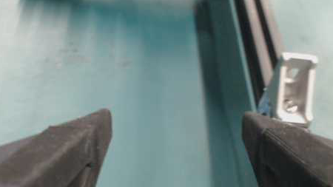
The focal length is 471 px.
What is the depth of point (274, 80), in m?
0.255
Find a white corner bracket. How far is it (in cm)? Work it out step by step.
Position in the image: (292, 90)
Opposite edges: (271, 80), (313, 92)
Size in the image = sqrt((313 - 271)**2 + (92 - 80)**2) = 44 px
Real size ~ 2.3 cm
Distance = focal length * real size / size in the image = 471 * 2.3 / 44 = 24.6 cm
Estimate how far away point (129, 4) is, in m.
0.373
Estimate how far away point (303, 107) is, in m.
0.253
